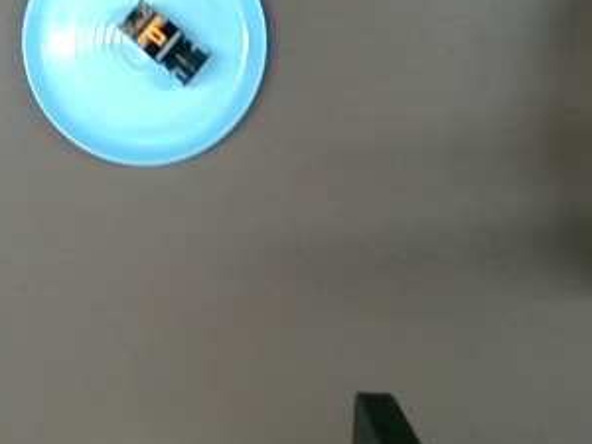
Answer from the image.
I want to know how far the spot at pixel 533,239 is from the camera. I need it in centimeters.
64.0 centimeters
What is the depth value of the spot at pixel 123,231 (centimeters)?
60.1 centimeters
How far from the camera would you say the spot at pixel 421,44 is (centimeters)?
60.1 centimeters
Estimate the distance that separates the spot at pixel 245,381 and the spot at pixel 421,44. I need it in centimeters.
30.2 centimeters
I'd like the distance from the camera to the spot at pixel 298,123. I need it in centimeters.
60.1 centimeters
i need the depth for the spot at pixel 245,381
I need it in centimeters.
63.6 centimeters
